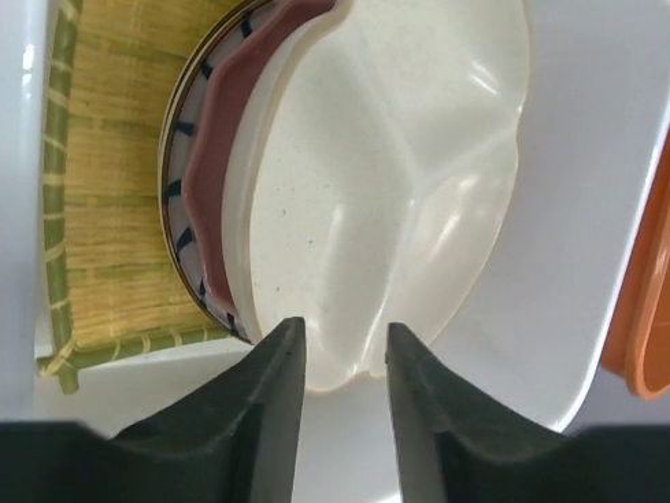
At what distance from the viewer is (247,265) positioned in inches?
7.40

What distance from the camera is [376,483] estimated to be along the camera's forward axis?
0.253 m

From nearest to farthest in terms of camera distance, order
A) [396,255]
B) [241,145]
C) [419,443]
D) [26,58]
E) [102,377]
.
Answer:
[419,443] < [26,58] < [241,145] < [396,255] < [102,377]

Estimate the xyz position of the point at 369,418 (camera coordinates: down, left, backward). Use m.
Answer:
(0.096, -0.020, -0.306)

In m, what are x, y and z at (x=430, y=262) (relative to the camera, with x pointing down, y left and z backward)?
(0.007, -0.056, -0.314)

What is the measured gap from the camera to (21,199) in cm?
12.0

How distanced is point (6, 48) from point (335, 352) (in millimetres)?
179

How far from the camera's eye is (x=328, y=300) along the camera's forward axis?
240 millimetres

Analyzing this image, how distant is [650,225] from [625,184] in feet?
0.265

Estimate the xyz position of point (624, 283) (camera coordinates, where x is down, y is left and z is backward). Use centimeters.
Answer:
(2.4, -22.4, -40.8)

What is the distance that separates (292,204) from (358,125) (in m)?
0.040

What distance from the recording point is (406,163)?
0.774 feet

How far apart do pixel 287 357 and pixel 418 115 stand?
0.502 feet

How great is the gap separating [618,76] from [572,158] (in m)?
0.056

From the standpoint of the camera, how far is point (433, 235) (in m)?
0.309

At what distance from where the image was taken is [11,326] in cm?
12.7

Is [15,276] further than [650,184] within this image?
No

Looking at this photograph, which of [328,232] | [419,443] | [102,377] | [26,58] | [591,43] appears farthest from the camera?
[591,43]

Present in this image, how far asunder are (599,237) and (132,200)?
281 mm

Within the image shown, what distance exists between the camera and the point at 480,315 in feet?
1.320

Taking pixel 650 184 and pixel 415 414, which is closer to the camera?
pixel 415 414

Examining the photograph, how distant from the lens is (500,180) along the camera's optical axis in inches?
12.56

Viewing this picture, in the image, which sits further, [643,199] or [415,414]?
[643,199]
